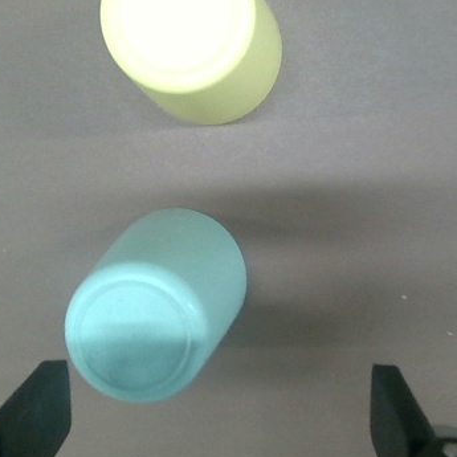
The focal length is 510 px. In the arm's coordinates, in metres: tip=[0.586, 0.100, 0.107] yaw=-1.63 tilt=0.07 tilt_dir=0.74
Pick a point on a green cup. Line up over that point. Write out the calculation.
Green cup: at (156, 305)
Going straight down, the gripper lands at: (244, 297)
Offset right in the picture ≈ -0.028 m
Offset up in the picture ≈ 0.015 m
Picture right, in the arm's axes = (cos(yaw), sin(yaw)) = (cos(-1.63), sin(-1.63)) = (-0.059, -0.998)
Picture up, in the arm's axes = (-sin(yaw), cos(yaw)) = (0.998, -0.059)
Move = offset right × picture right + offset up × picture up = -0.028 × (-0.059, -0.998) + 0.015 × (0.998, -0.059) = (0.017, 0.027) m
Goal = tip + move = (0.586, 0.100) + (0.017, 0.027) = (0.603, 0.127) m
Distance to move = √(0.017² + 0.027²) = 0.032 m
Lined up before the move (within 0.02 m)? 0.032 ≥ 0.02, so no
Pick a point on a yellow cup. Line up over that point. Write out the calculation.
Yellow cup: at (188, 27)
Going straight down, the gripper lands at: (244, 297)
Offset right in the picture ≈ -0.013 m
Offset up in the picture ≈ 0.116 m
Picture right, in the arm's axes = (cos(yaw), sin(yaw)) = (cos(-1.63), sin(-1.63)) = (-0.059, -0.998)
Picture up, in the arm's axes = (-sin(yaw), cos(yaw)) = (0.998, -0.059)
Move = offset right × picture right + offset up × picture up = -0.013 × (-0.059, -0.998) + 0.116 × (0.998, -0.059) = (0.117, 0.006) m
Goal = tip + move = (0.586, 0.100) + (0.117, 0.006) = (0.703, 0.106) m
Distance to move = √(0.117² + 0.006²) = 0.117 m
Lined up before the move (within 0.02 m)? 0.117 ≥ 0.02, so no
